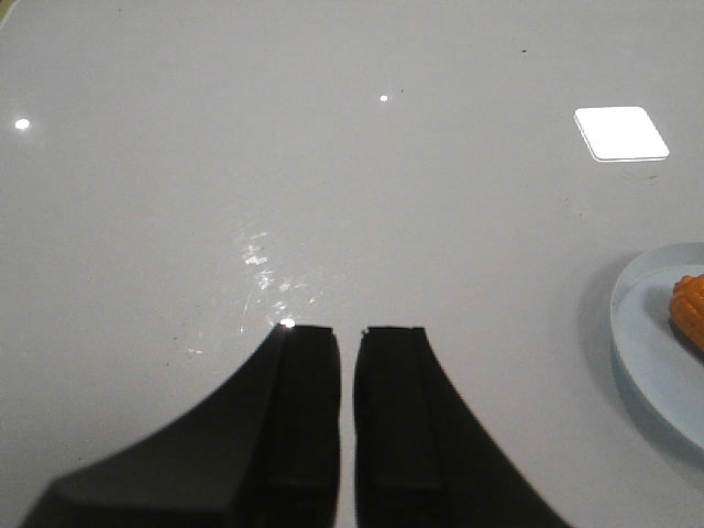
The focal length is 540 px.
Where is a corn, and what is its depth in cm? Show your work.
Location: (688, 294)
Edges: (686, 275), (686, 336)
Apparent size = 336 - 275 = 61 px
Real size ≈ 4.4 cm
Distance = focal length · real size / apparent size = 540 · 4.4 / 61 = 39.0 cm
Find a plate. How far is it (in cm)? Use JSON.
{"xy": [661, 365], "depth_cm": 38.2}
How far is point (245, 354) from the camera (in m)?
0.382
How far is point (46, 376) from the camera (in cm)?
36.9
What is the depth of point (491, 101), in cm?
56.9
